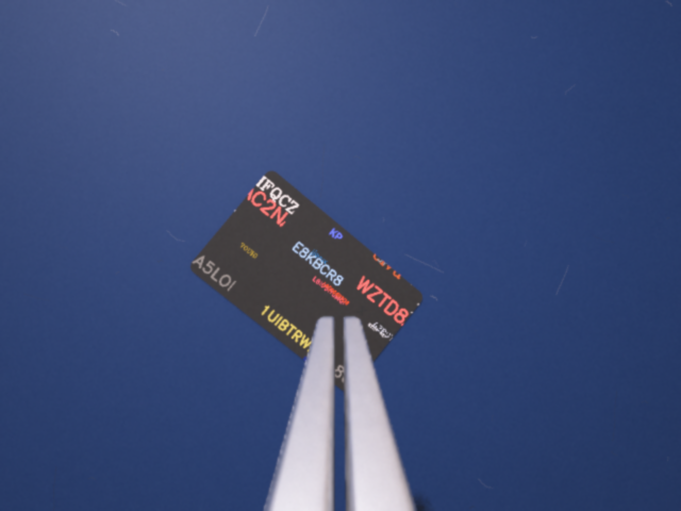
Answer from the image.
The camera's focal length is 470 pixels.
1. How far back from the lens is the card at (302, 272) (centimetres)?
about 20.1 cm
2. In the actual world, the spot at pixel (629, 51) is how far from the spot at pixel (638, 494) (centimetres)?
about 20.2 cm
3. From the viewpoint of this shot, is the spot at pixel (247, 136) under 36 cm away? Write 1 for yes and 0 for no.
1
